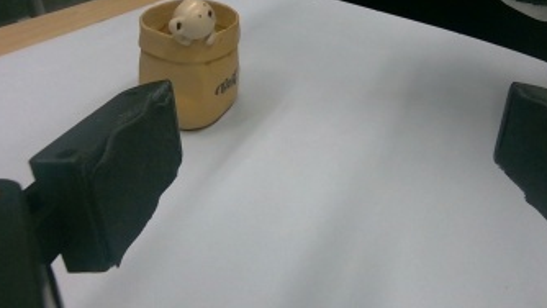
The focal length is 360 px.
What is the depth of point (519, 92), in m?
0.082
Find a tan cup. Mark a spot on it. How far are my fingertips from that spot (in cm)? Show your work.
Where the fingertips would meet: at (344, 117), depth ~ 11.2 cm
Tan cup: at (198, 66), depth ~ 25.2 cm
Forward = object depth - fingertip depth = 25.2 - 11.2 = 14.0 cm
Right of the fingertips ~ -9.1 cm
Down from the fingertips ~ -3.4 cm
Distance = sqrt(forward**2 + right**2 + down**2) = sqrt(14.0**2 + (-9.1)**2 + (-3.4)**2) = 17.0 cm
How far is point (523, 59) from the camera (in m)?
0.495
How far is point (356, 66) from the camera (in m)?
0.411
